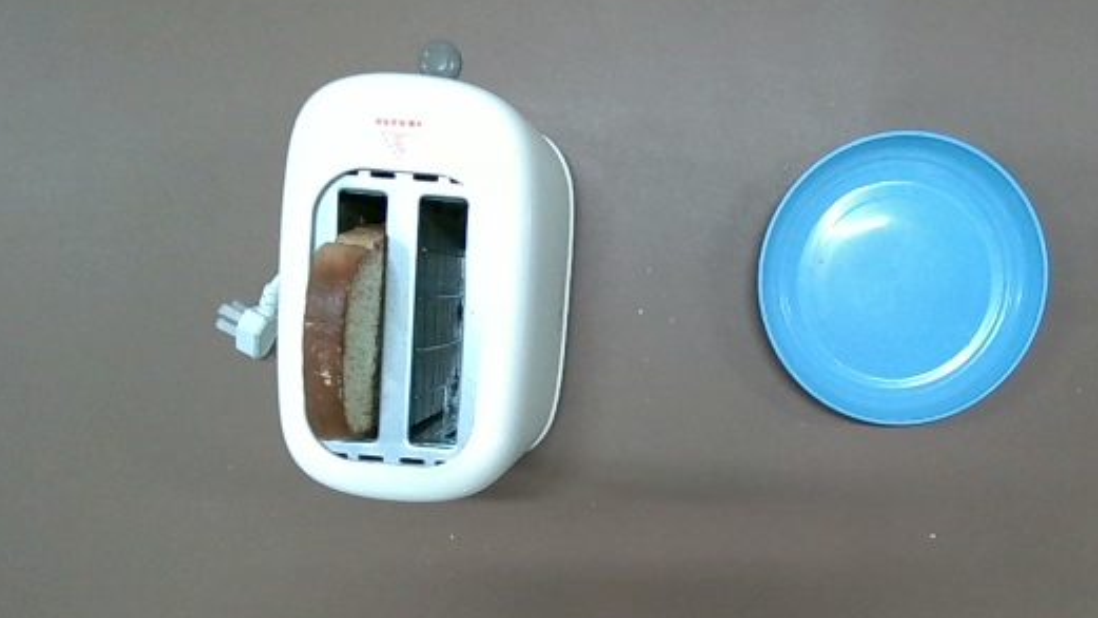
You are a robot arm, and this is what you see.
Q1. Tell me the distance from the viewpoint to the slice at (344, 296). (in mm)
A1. 374 millimeters

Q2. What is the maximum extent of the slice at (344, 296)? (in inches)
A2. 4.0 inches

